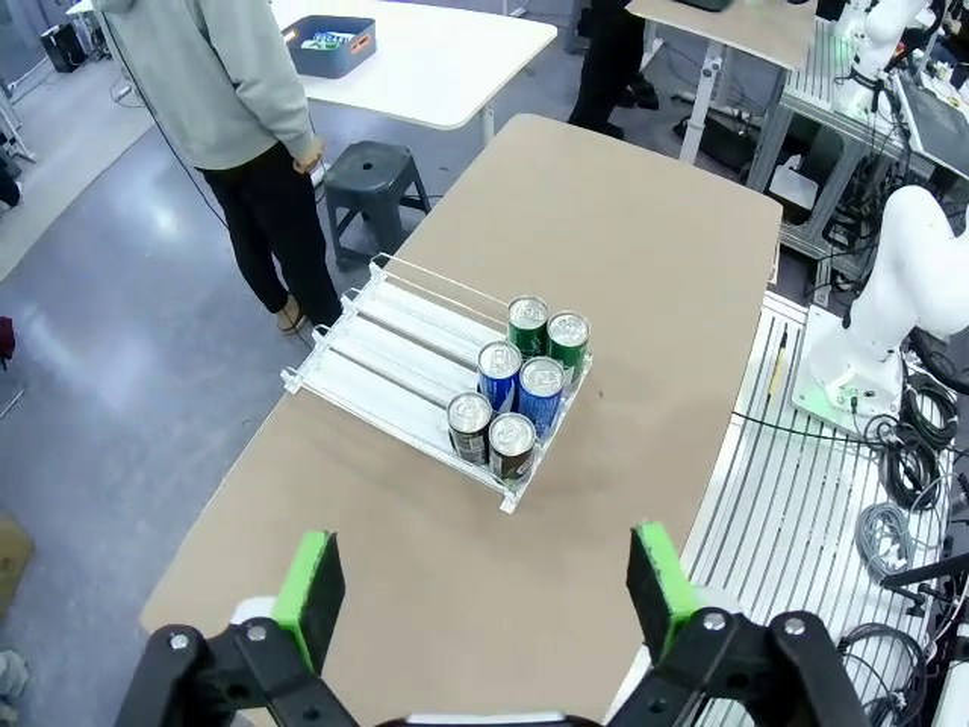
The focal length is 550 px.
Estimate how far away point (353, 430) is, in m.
0.742
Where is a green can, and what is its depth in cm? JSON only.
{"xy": [567, 326], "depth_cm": 64.7}
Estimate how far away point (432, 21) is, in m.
1.371
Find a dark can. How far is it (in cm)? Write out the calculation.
Position in the image: (512, 432)
Opposite edges: (491, 450), (533, 450)
Apparent span = 533 - 491 = 42 px
Actual span ~ 4.6 cm
Distance = focal length * actual span / apparent span = 550 * 4.6 / 42 = 60.2 cm
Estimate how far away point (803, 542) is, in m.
0.760
